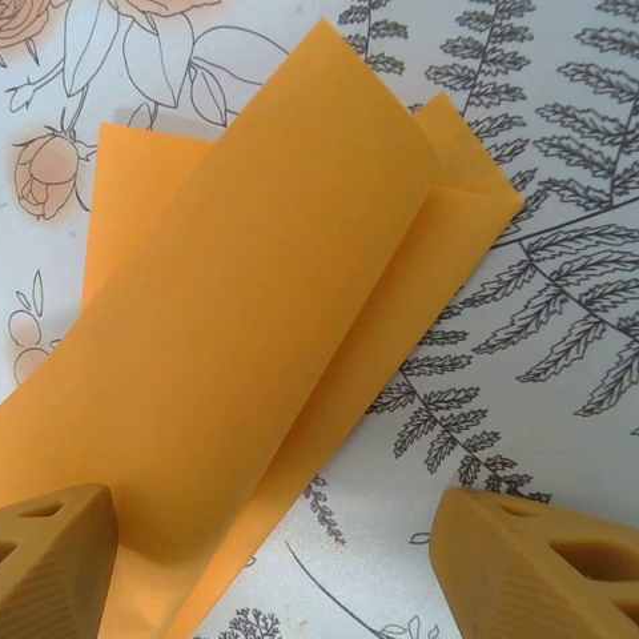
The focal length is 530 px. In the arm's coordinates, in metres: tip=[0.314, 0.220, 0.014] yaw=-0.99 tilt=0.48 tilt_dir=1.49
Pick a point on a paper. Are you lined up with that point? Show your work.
Paper: at (253, 294)
Going straight down, the gripper lands at: (294, 495)
Error right in the picture: about -0.003 m
Error up in the picture: about 0.040 m
Picture right, in the arm's axes = (cos(yaw), sin(yaw)) = (cos(-0.99), sin(-0.99)) = (0.549, -0.836)
Picture up, in the arm's axes = (-sin(yaw), cos(yaw)) = (0.836, 0.549)
Move = error right * picture right + error up * picture up = -0.003 * (0.549, -0.836) + 0.040 * (0.836, 0.549) = (0.032, 0.024) m
Goal = tip + move = (0.314, 0.220) + (0.032, 0.024) = (0.346, 0.244) m
Distance to move = sqrt(0.032^2 + 0.024^2) = 0.040 m
Lined up (within 0.02 m)? 0.040 >= 0.02, so no
